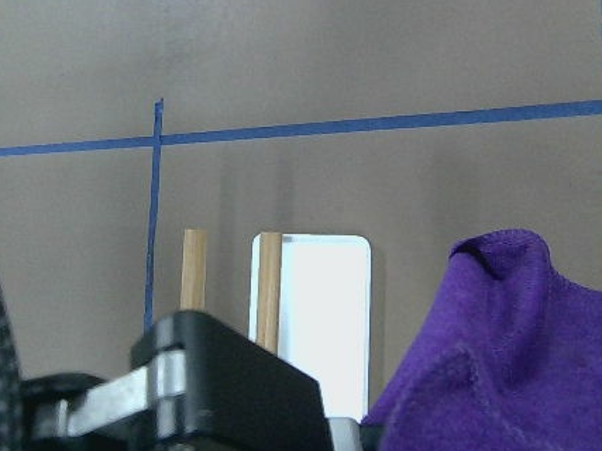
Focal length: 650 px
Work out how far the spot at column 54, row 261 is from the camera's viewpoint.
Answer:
The z-distance from the camera to the spot at column 54, row 261 is 0.698 meters.
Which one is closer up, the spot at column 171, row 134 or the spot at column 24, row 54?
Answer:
The spot at column 171, row 134 and the spot at column 24, row 54 differ in depth, and the closer of them is the spot at column 171, row 134.
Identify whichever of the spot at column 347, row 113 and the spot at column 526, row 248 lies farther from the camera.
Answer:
In terms of distance to the camera, between the spot at column 347, row 113 and the spot at column 526, row 248 the larger belongs to the spot at column 347, row 113.
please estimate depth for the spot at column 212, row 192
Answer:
The spot at column 212, row 192 sits 0.594 meters from the camera.
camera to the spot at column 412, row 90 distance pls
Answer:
The depth of the spot at column 412, row 90 is 0.498 meters.
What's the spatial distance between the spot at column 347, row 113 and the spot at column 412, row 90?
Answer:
The 3D distance between the spot at column 347, row 113 and the spot at column 412, row 90 comes to 0.057 meters.
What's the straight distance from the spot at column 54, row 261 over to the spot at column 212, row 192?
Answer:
The segment joining the spot at column 54, row 261 and the spot at column 212, row 192 has a length of 0.220 meters.
